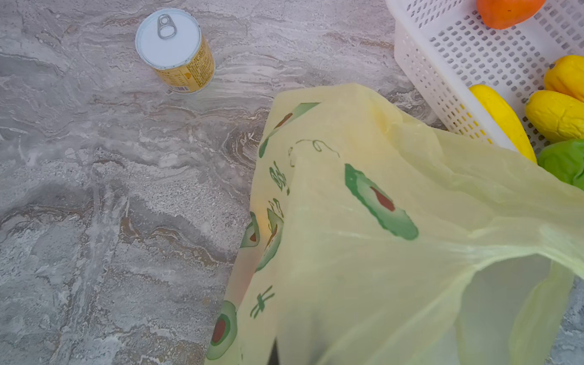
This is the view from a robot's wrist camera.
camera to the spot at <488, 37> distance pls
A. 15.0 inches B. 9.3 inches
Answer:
A. 15.0 inches
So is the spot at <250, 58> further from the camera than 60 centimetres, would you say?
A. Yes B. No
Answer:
B. No
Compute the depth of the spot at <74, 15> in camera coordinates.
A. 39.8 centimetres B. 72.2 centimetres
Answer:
A. 39.8 centimetres
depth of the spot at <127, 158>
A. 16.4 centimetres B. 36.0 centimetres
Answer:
B. 36.0 centimetres
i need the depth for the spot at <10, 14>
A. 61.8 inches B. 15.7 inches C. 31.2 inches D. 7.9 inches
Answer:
B. 15.7 inches
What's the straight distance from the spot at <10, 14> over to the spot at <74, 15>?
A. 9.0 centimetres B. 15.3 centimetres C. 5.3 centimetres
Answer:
A. 9.0 centimetres
